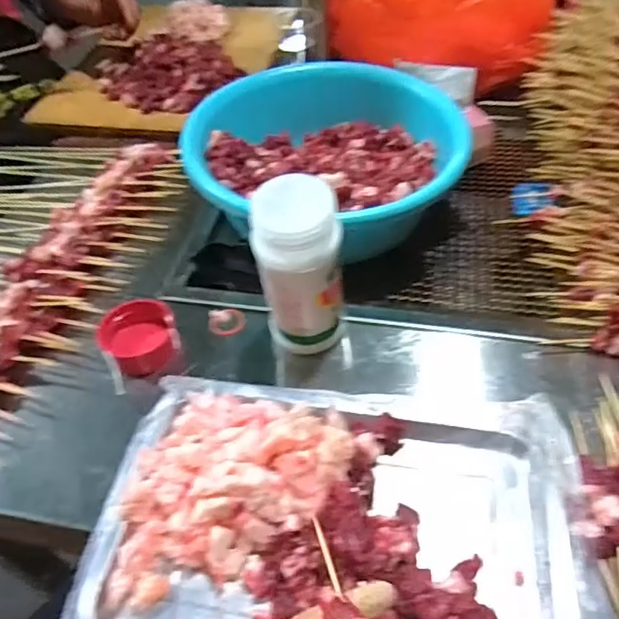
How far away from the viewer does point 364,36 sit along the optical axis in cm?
74.3

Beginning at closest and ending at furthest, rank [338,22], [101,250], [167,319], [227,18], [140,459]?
[140,459]
[167,319]
[101,250]
[338,22]
[227,18]

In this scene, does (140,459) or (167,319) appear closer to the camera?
(140,459)

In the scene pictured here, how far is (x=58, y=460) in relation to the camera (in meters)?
0.441

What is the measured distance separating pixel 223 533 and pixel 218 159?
37.4cm

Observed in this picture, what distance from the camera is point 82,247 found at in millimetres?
580

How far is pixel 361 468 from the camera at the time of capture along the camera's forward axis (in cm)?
40.4

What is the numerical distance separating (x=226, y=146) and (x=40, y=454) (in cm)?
35.7

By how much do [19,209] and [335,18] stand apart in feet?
1.603

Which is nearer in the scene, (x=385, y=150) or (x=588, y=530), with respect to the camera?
(x=588, y=530)

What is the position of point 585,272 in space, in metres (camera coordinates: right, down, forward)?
(0.258, -0.034, 0.519)

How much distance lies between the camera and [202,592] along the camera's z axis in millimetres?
369

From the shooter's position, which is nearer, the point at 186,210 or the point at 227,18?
the point at 186,210

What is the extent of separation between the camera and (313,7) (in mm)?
804

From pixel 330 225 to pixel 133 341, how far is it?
0.220 m

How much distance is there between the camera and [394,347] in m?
0.501

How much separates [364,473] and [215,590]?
0.416 ft

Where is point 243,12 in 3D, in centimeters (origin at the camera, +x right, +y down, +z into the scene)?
(-11.0, -49.5, 92.7)

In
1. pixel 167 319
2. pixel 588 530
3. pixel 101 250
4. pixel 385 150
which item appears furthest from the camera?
pixel 385 150

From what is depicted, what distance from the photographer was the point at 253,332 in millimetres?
558

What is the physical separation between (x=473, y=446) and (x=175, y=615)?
0.784 feet

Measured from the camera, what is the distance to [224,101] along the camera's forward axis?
2.021 feet

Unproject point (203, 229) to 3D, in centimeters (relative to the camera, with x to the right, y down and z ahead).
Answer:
(-11.8, -9.0, 62.3)
